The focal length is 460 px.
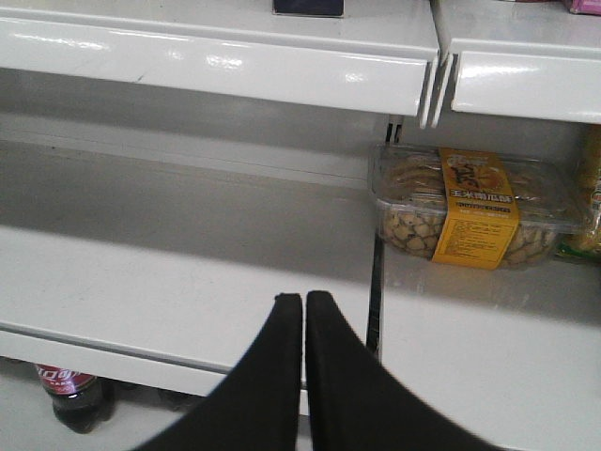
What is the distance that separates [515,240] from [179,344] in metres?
0.366

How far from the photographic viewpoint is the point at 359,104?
0.806 ft

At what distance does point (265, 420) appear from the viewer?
0.211ft

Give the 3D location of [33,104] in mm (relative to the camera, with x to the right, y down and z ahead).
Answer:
(-413, -163, 720)

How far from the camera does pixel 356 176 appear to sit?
26.64 inches

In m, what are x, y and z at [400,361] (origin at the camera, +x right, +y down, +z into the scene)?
(0.094, 0.143, 0.440)

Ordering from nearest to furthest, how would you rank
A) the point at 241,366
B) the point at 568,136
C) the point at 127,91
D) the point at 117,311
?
the point at 241,366
the point at 117,311
the point at 568,136
the point at 127,91

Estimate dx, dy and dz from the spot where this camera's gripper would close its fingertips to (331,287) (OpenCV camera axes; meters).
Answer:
(0.035, 0.056, 0.400)

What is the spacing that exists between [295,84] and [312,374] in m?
0.185

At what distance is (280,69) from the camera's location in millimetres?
248

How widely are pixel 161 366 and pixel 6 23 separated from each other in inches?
11.97

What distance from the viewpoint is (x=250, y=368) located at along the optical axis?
80 mm

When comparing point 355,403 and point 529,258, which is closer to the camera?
point 355,403

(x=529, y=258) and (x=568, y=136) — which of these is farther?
(x=568, y=136)

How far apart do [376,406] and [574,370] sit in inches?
18.21

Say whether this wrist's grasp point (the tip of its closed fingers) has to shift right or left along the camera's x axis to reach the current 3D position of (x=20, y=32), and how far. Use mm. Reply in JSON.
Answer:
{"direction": "left", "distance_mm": 162}

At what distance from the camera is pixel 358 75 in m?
0.242

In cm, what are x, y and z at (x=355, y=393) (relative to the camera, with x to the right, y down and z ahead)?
(0.8, 2.9, 7.2)

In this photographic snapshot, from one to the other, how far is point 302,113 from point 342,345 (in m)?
0.573

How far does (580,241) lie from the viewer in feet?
1.840

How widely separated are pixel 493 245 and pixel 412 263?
9.2 cm

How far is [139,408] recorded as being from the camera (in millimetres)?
677

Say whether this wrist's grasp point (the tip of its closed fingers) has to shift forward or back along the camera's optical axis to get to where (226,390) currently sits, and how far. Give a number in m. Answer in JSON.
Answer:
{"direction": "back", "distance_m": 0.047}

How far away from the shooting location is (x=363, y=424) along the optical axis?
0.063 metres

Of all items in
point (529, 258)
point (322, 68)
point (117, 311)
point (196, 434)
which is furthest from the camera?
point (529, 258)

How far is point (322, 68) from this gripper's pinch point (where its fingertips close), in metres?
0.162

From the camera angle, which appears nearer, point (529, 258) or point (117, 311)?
point (117, 311)
